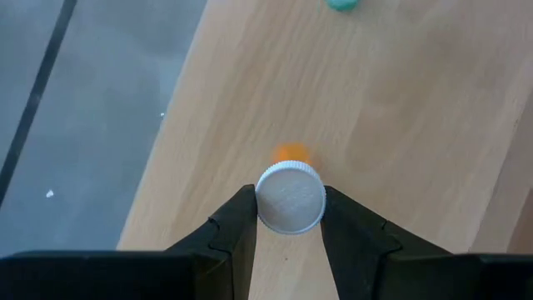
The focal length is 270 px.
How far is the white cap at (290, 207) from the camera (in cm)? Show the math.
Physical span: about 2.6 cm
Edges: (290, 161), (290, 233)
Span in pixels = 233 - 161 = 72 px
Depth = focal length * physical span / span in pixels = 270 * 2.6 / 72 = 9.8 cm
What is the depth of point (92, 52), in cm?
101.7
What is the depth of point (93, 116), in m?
1.007
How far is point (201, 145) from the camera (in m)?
0.173
